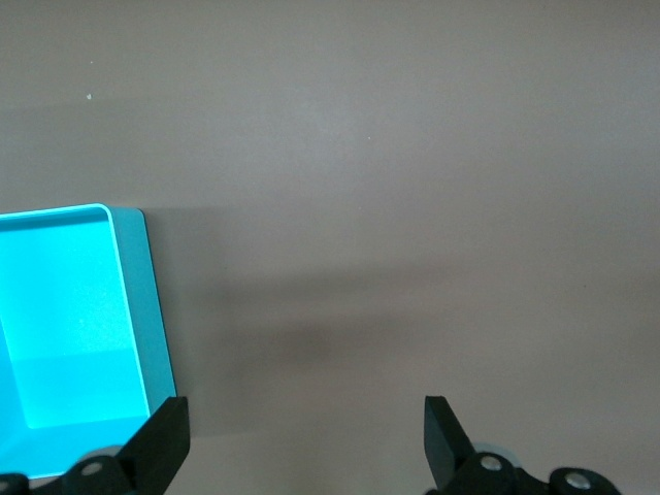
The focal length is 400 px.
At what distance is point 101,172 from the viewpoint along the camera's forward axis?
1.681 ft

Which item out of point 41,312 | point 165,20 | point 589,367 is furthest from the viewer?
point 589,367

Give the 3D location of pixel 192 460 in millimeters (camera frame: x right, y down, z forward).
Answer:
(-208, 308, 586)

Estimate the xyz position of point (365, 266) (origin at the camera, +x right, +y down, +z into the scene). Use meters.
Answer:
(0.044, 0.020, 0.544)

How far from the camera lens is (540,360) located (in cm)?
57.7

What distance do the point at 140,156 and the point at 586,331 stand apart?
0.66 meters

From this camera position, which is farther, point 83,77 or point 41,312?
point 41,312

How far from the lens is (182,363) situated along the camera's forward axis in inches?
22.04

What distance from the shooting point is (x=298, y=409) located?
1.895 feet

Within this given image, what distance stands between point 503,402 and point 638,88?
465 mm

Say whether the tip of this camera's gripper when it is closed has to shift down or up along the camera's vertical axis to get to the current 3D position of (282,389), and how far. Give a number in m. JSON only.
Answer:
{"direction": "down", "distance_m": 0.134}

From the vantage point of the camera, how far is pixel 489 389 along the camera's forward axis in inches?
22.90

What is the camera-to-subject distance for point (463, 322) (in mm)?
563

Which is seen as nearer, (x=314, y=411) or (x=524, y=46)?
(x=524, y=46)

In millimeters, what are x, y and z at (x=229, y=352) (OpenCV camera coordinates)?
(-145, 140, 559)

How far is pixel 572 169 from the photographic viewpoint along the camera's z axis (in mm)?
531

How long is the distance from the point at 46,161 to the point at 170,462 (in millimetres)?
522

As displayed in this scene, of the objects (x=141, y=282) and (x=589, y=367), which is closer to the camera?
(x=141, y=282)

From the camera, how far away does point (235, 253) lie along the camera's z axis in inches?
21.07

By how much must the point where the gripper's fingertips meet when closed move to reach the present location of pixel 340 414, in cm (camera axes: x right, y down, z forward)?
(2.1, 17.4, 41.6)

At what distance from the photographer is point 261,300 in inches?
21.57

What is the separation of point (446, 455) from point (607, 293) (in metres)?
0.57

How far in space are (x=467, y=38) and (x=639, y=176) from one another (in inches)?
11.78

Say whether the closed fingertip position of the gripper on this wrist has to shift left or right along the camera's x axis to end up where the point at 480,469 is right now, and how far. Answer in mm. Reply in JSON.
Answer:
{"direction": "right", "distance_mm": 48}

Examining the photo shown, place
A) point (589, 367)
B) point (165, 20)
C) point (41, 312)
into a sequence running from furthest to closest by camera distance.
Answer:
point (589, 367) → point (41, 312) → point (165, 20)

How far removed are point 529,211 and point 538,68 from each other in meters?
0.18

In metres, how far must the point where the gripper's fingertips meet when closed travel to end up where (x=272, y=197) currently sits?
0.39
